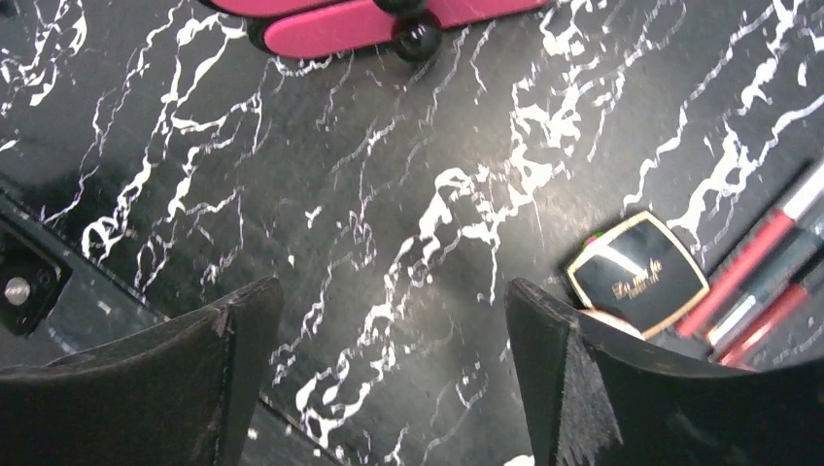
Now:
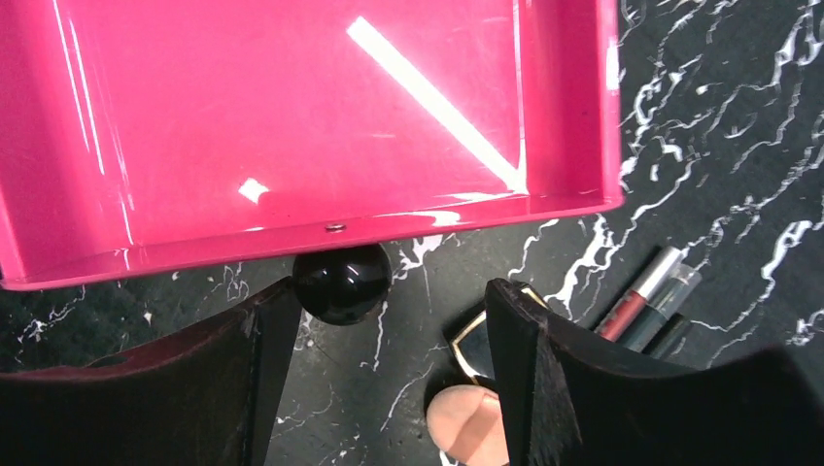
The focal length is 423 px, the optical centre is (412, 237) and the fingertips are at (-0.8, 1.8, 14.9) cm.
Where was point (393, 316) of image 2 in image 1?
[506, 250]
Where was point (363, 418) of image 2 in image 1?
[483, 348]
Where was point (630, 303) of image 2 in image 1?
[773, 225]
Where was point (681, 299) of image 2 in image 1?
out of view
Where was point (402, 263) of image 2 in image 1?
[512, 199]
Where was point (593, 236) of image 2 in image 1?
[722, 155]
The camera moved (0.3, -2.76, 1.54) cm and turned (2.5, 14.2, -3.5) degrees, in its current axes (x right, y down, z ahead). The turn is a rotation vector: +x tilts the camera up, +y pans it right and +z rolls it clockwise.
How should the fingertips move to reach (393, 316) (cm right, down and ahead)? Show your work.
Same point in image 1: (506, 250)
Lens distortion: small
Corrected for the turn = (506, 250) rotated by (-2.5, -14.2, 3.5) degrees = (398, 271)
Disparity in y = 271 − 316 = -45 px
Pixels from centre = 271 − 237 = 34 px
Depth = (focal length × move down − pixels from centre × move ahead) / disparity = (423 × (-2.76) − 34 × 1.54) / (-45) = (-1167.48 − 52.36) / (-45) = -1219.84 / (-45) = 27.1 cm
Right of the camera = (x − centre x) × depth / focal length = (393 − 412) × 27.1 / 423 = -1.2 cm
Down from the camera = (y − centre y) × depth / focal length = (316 − 237) × 27.1 / 423 = 5.1 cm
Offset = (right, down, depth) − fingertips = (-1.2, 5.1, 27.1) − (-0.8, 1.8, 14.9) = (-0.4, 3.3, 12.2) cm
If I closed now, would that point be between the fingertips? no
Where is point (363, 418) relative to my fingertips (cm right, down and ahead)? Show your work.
Same point in image 1: (483, 348)
Lens distortion: small
Corrected for the turn = (483, 348) rotated by (-2.5, -14.2, 3.5) degrees = (370, 368)
Disparity in y = 368 − 418 = -50 px
Pixels from centre = 368 − 237 = 131 px
Depth = (focal length × move down − pixels from centre × move ahead) / disparity = (423 × (-2.76) − 131 × 1.54) / (-50) = (-1167.48 − 201.74) / (-50) = -1369.22 / (-50) = 27.4 cm
Right of the camera ≈ -3.2 cm
Down from the camera ≈ 11.9 cm
Offset = (right, down, depth) − fingertips = (-3.2, 11.9, 27.4) − (-0.8, 1.8, 14.9) = (-2.4, 10.1, 12.5) cm
If I closed now, would that point be between the fingertips? no
